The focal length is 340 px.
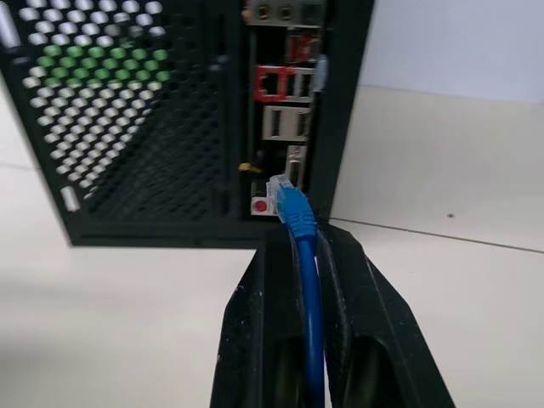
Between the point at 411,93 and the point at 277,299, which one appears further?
the point at 411,93

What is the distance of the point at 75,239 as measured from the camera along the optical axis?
227mm

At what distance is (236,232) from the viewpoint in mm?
237

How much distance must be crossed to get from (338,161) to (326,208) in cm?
3.6

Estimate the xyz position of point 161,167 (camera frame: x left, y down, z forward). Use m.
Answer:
(0.064, -0.022, 0.203)

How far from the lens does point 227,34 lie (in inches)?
6.46

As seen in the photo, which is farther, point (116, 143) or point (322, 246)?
point (116, 143)

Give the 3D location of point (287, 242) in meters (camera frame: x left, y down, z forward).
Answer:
(-0.005, 0.009, 0.079)

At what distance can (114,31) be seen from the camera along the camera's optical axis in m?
0.16

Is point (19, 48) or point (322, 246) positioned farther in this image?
point (19, 48)

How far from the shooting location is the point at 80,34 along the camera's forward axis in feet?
0.52

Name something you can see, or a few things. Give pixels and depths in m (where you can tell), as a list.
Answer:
- blue ethernet cable (299, 218)
- squarish dark port (269, 84): 0.180 m

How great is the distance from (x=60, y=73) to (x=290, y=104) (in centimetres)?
11.9

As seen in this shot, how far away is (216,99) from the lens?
183 millimetres

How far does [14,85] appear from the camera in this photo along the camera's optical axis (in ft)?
0.55

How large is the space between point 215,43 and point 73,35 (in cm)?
6.7

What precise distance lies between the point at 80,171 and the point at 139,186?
35mm

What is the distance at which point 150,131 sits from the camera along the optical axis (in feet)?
0.62
